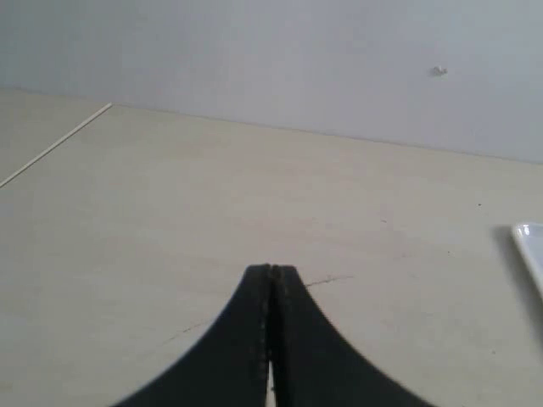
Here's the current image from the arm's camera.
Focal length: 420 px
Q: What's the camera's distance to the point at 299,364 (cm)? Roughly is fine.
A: 7 cm
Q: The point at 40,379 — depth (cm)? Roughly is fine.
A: 29 cm
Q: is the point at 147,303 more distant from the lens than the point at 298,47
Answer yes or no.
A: no
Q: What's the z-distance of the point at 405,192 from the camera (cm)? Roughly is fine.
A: 55 cm
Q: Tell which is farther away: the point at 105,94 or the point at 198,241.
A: the point at 105,94
